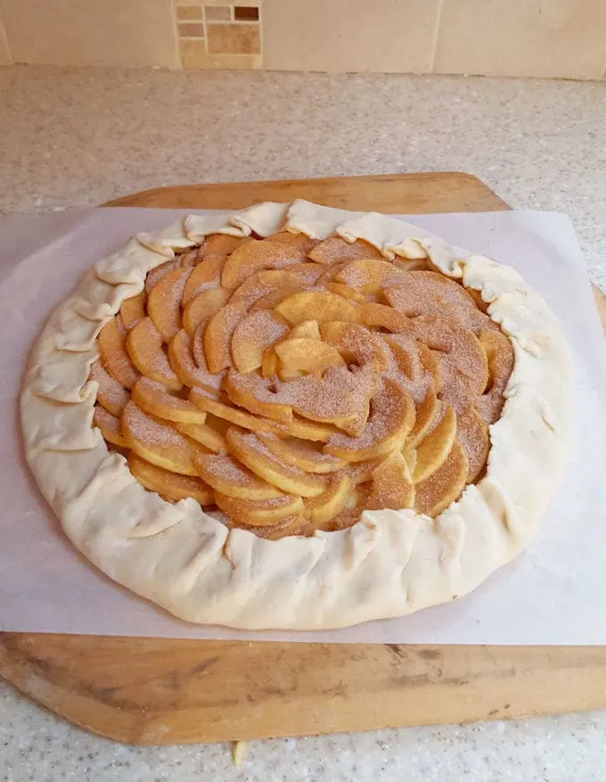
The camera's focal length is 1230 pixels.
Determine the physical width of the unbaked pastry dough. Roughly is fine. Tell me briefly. I'd estimate 32 cm.
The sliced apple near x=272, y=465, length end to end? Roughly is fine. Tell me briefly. I'd guess 6 cm.
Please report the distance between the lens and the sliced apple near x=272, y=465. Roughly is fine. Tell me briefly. That's 71 cm.
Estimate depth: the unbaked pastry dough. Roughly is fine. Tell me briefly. Roughly 69 cm from the viewpoint.
